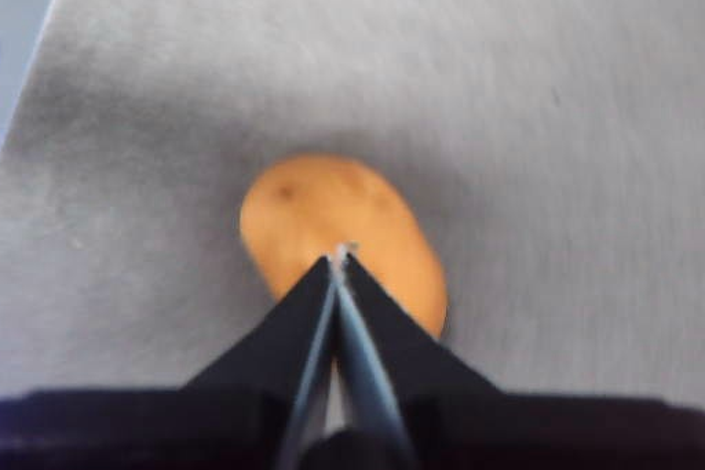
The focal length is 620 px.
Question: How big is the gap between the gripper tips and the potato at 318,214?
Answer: It's 8.2 cm.

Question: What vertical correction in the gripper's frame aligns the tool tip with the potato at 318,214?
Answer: It's 2.7 cm down in the gripper's frame.

